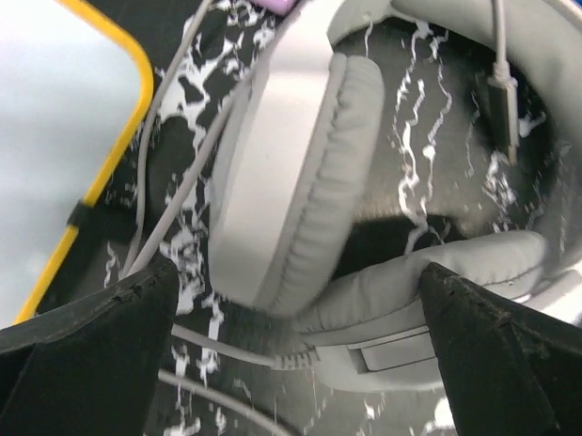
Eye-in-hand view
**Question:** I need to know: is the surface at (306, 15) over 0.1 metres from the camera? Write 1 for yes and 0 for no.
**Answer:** 1

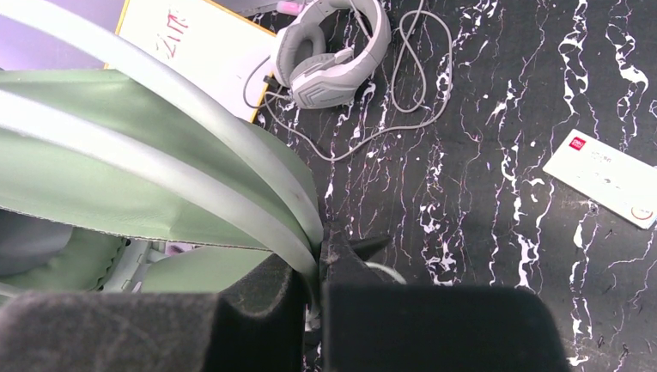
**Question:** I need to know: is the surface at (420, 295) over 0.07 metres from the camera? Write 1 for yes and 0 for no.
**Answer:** 0

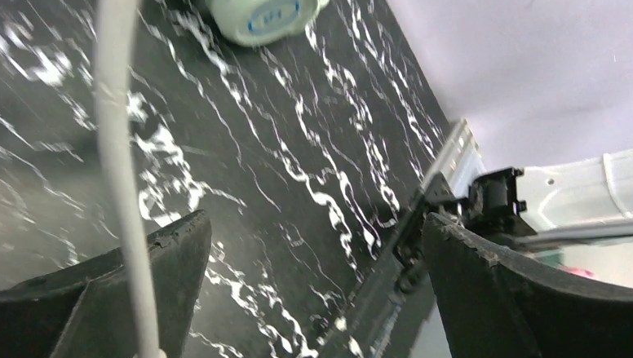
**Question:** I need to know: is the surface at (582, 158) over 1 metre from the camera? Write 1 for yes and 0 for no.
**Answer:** 0

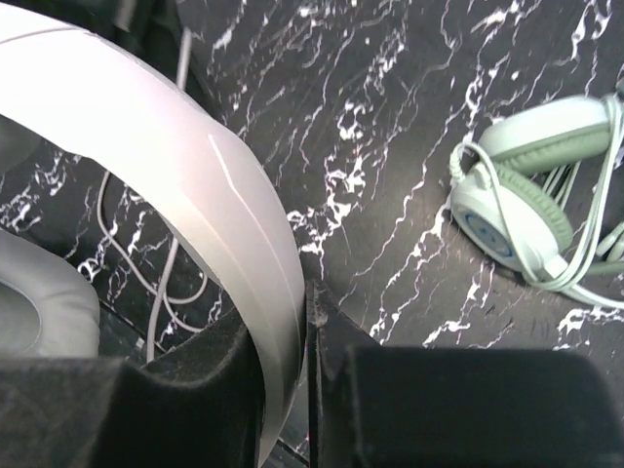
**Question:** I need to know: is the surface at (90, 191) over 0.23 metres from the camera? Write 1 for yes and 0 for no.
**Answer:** 1

